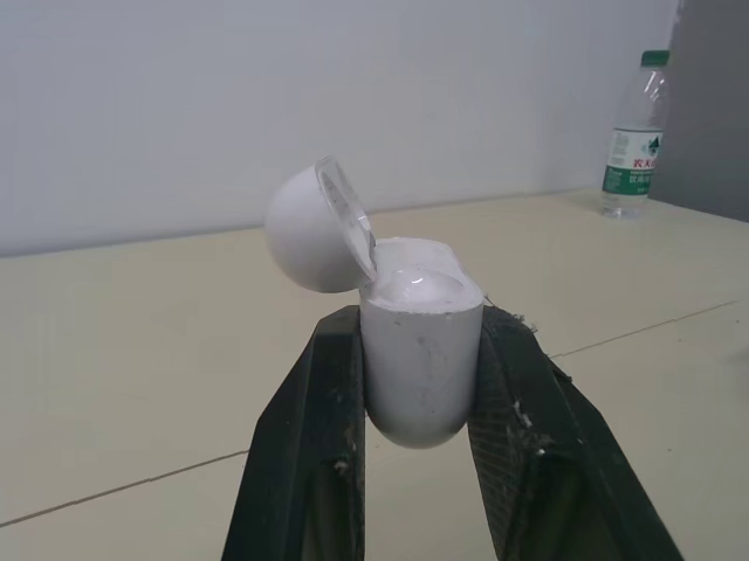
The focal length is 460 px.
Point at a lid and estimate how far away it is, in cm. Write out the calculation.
Location: (318, 230)
Endpoints: (291, 180), (346, 290)
Apparent size = sqrt((346 - 291)**2 + (290 - 180)**2) = 123 px
Physical size ~ 2.0 cm
Distance = focal length * physical size / apparent size = 460 * 2.0 / 123 = 7.5 cm
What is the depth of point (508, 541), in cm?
6.7
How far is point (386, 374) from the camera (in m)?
0.076
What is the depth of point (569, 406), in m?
0.064
